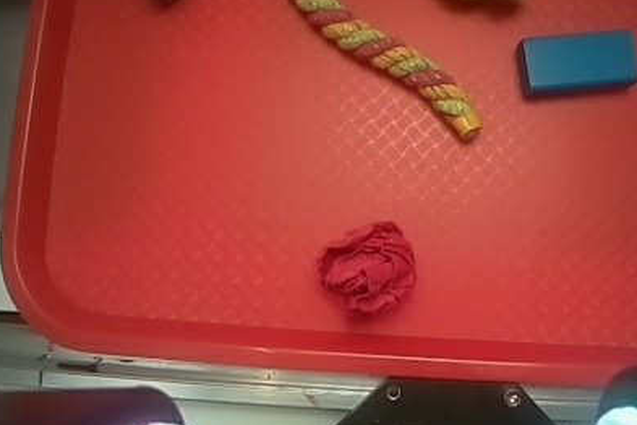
If a robot asked for the item further right, in the camera's view, chose wrongly, which did it take, the blue block at column 579, row 62 or the dark red foil ball?
the dark red foil ball
A person stands opposite the camera, facing it. Is 'reach right from the dark red foil ball' the right advice for getting the blue block at column 579, row 62?
no
Reading the picture as a north-up map, is the dark red foil ball further north than the blue block at column 579, row 62?
no
